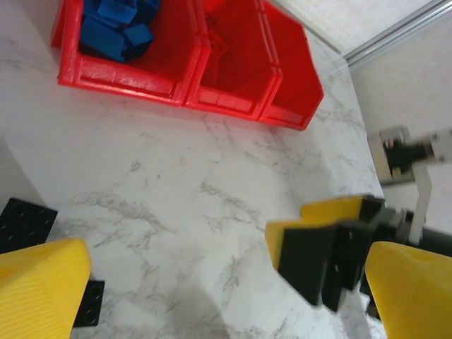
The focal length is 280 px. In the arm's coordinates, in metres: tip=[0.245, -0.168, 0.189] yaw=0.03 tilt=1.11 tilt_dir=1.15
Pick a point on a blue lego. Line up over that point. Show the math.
Blue lego: at (97, 37)
Spot straight below the gripper: (81, 274)
Error right in the picture ≈ -0.039 m (measured parallel to the ground, though from here the point appears right of the landing spot)
Error up in the picture ≈ 0.203 m
Picture right, in the arm's axes = (cos(yaw), sin(yaw)) = (cos(0.03), sin(0.03)) = (1.000, 0.030)
Picture up, in the arm's axes = (-sin(yaw), cos(yaw)) = (-0.030, 1.000)
Move = error right × picture right + error up × picture up = -0.039 × (1.000, 0.030) + 0.203 × (-0.030, 1.000) = (-0.045, 0.202) m
Target = tip + move = (0.245, -0.168) + (-0.045, 0.202) = (0.200, 0.034) m
Distance to move = √((-0.045)² + 0.202²) = 0.207 m
Lined up before the move (within 0.02 m)? 0.207 ≥ 0.02, so no
